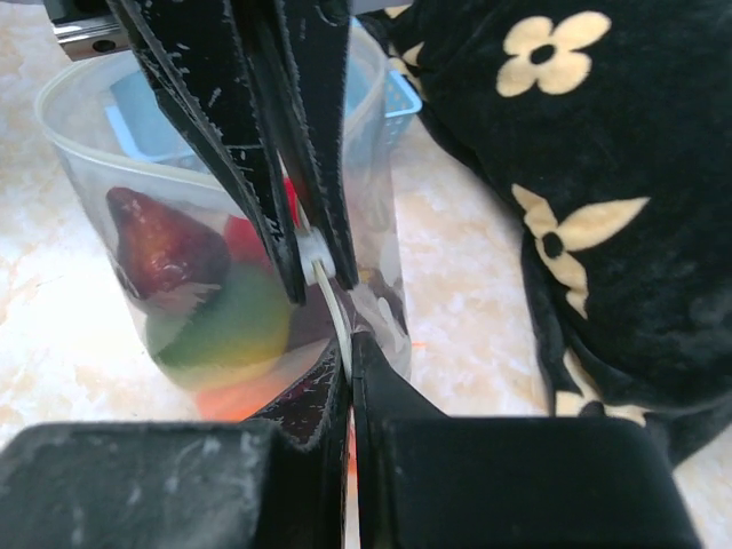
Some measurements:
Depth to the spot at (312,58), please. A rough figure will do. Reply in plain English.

0.09 meters from the camera.

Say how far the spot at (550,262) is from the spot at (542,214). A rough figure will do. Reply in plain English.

The distance is about 0.05 meters.

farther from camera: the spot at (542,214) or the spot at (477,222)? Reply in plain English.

The spot at (477,222), I'd say.

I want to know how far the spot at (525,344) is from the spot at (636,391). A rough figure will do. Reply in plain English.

Straight line: 0.11 meters.

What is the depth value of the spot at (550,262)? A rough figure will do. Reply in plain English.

Depth: 0.46 meters.

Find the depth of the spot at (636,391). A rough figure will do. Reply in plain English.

0.40 meters, roughly.

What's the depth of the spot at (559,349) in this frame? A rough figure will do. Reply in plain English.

Approximately 0.46 meters.

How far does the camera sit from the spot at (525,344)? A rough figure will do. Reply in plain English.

Roughly 0.46 meters from the viewpoint.

